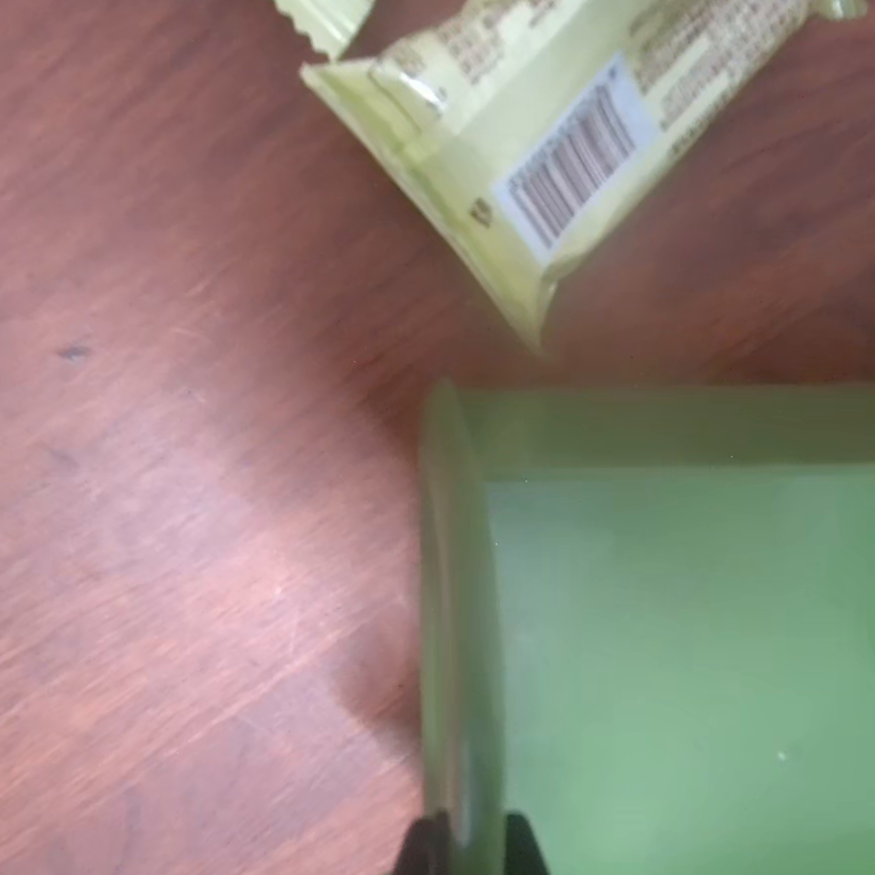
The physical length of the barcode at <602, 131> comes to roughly 27 mm.
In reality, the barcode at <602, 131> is 12 mm wide.
